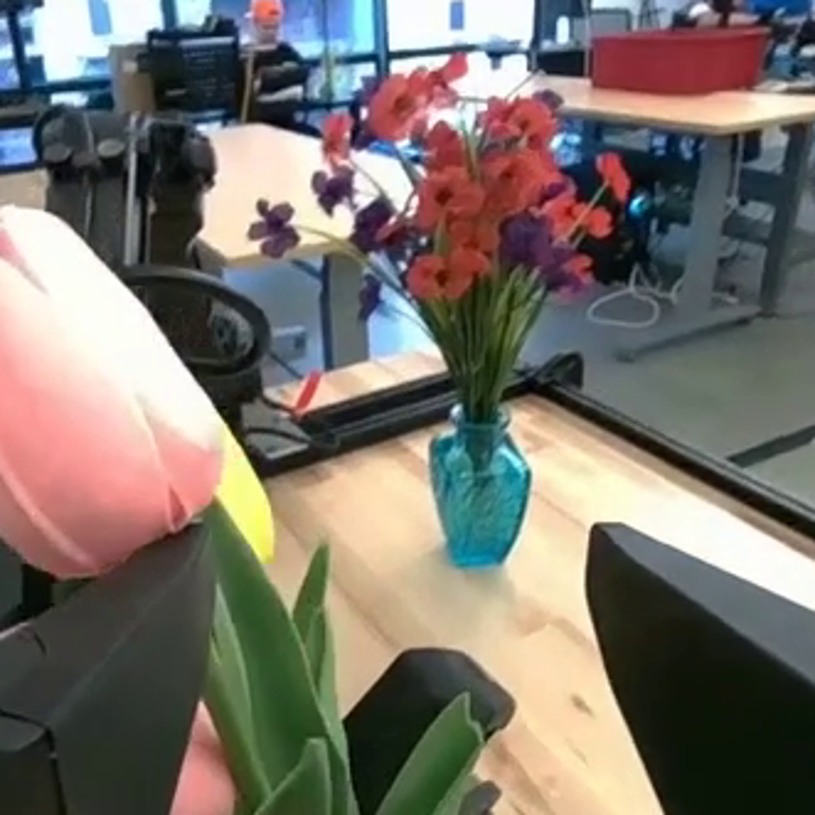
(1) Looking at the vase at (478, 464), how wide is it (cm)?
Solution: 7.5 centimetres or so.
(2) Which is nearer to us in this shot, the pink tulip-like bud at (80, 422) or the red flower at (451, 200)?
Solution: The pink tulip-like bud is nearer.
